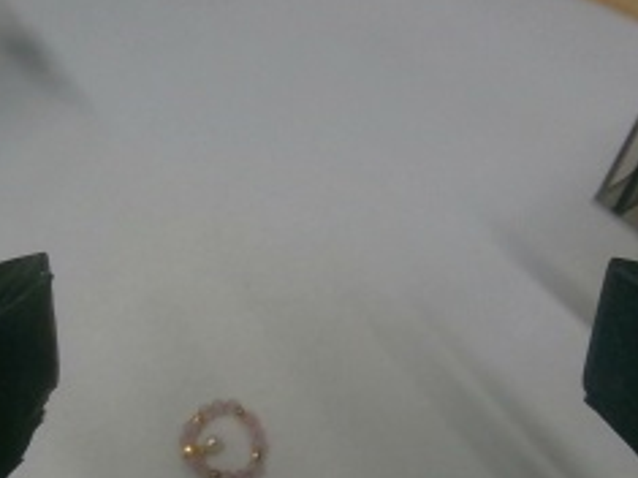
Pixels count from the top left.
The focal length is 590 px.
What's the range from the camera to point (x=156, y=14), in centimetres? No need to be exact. It's about 36 cm away.
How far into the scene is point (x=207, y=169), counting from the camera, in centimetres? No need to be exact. The camera is 27 cm from point (x=207, y=169).
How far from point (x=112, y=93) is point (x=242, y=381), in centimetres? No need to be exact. 18 cm
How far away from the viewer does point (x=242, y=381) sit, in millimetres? Estimated at 195 mm.
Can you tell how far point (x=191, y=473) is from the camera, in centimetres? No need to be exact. Around 17 cm.
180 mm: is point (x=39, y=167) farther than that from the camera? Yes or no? Yes.
